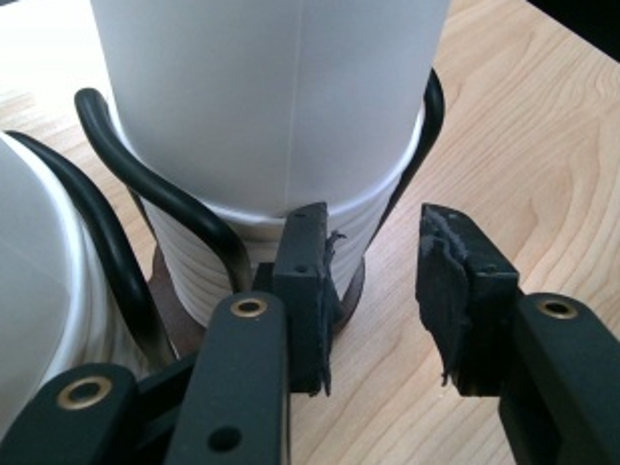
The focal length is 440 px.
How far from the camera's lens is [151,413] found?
0.222ft

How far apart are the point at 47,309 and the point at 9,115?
24.6 cm

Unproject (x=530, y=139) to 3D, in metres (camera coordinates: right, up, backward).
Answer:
(0.161, 0.068, -0.310)

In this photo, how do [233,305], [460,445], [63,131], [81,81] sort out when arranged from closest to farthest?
[233,305]
[460,445]
[63,131]
[81,81]

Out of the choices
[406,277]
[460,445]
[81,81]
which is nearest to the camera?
[460,445]

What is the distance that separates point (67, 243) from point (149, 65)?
0.037m

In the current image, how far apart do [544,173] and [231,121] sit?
274 mm

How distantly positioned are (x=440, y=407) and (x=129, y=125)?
187 millimetres

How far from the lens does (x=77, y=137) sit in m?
0.263

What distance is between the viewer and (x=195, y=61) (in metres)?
0.079

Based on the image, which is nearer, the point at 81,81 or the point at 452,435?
the point at 452,435

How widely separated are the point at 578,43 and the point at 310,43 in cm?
41.0

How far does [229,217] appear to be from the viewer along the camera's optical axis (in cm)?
10.6

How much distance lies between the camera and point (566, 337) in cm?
6.1

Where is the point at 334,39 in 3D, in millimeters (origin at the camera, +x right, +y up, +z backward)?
(4, 33, -75)

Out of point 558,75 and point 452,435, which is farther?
point 558,75

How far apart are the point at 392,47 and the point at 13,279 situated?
7.5 cm

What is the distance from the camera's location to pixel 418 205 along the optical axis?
0.269m

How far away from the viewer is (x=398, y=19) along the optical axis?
77mm

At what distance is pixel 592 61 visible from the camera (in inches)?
14.41

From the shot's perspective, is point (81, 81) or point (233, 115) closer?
point (233, 115)

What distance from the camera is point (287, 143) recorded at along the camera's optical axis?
3.61 inches

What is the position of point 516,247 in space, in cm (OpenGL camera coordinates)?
(12.7, -0.9, -26.1)
